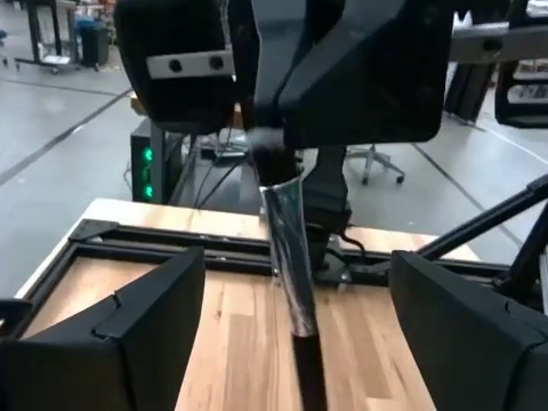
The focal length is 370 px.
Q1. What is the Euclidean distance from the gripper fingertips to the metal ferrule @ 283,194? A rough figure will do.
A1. Roughly 1 in.

